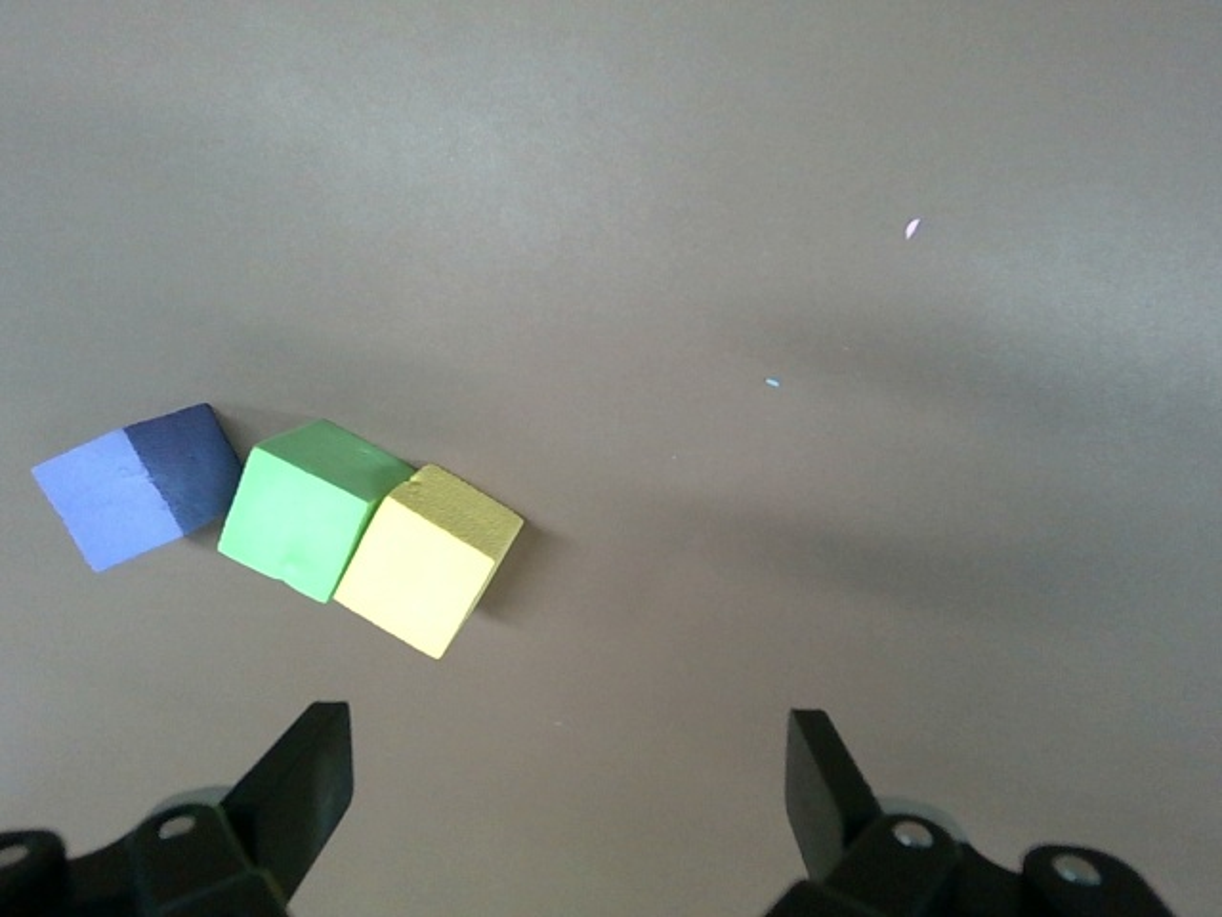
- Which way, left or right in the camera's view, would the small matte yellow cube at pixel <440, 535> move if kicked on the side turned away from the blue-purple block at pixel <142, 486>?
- Left.
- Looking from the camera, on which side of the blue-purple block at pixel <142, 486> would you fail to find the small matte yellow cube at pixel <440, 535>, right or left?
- Left.
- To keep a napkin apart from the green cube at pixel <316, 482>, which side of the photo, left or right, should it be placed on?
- Right.
